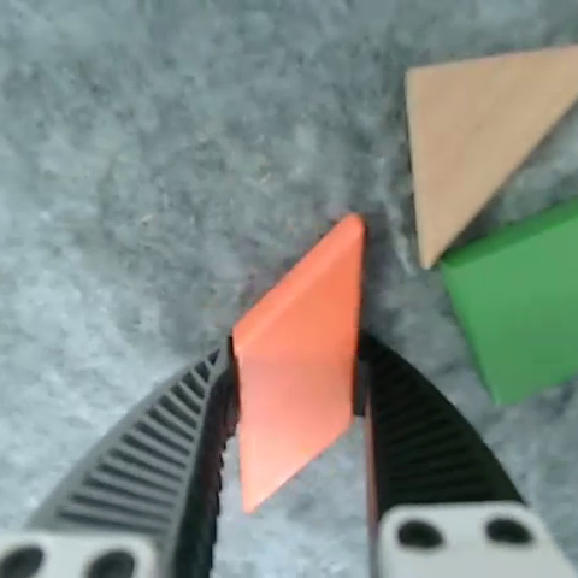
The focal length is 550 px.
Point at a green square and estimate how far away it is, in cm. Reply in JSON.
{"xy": [553, 289], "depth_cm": 10.4}
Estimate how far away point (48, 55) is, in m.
0.090
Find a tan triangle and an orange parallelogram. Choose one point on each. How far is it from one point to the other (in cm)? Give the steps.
Tan triangle: at (481, 114), depth: about 9.0 cm
Orange parallelogram: at (300, 349), depth: about 10.7 cm
Difference across the image: about 5.0 cm
Depth difference = 10.7 - 9.0 = 1.7 cm
Distance = sqrt(difference across the image^2 + depth difference^2) = sqrt(5.0^2 + 1.7^2) = 5.3 cm
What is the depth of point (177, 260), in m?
0.108
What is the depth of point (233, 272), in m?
0.111
